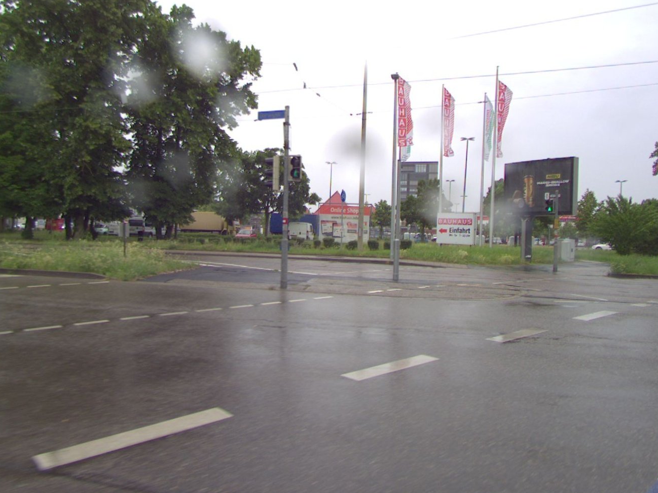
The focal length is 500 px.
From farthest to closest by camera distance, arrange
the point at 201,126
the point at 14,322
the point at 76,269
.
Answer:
1. the point at 201,126
2. the point at 76,269
3. the point at 14,322

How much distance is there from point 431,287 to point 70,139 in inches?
1089

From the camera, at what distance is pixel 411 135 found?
3501cm

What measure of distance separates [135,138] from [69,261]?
2964 cm

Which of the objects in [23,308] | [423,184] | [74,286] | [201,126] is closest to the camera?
[23,308]

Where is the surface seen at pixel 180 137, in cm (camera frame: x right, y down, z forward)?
(-1246, -879, 4078)

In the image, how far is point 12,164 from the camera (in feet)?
107

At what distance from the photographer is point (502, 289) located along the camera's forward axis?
43.6ft

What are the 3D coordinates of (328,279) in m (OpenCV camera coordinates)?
(-0.03, 0.87, 14.00)

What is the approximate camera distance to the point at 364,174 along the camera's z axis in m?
27.2

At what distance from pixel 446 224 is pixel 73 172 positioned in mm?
25617

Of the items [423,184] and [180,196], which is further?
[423,184]

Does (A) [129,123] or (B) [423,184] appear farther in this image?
(B) [423,184]

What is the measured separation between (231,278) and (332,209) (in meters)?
22.5

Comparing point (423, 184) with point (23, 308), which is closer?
point (23, 308)

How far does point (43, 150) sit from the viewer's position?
33.1 m

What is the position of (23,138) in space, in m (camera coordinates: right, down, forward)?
(-22.69, -7.73, 34.86)

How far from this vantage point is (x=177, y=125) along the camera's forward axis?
1637 inches

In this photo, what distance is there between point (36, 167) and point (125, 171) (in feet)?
23.9

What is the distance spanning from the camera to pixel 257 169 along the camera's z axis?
144 ft

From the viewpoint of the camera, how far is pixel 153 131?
38.7 m

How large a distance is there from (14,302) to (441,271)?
14126mm

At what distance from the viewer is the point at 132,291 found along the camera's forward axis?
34.5 ft
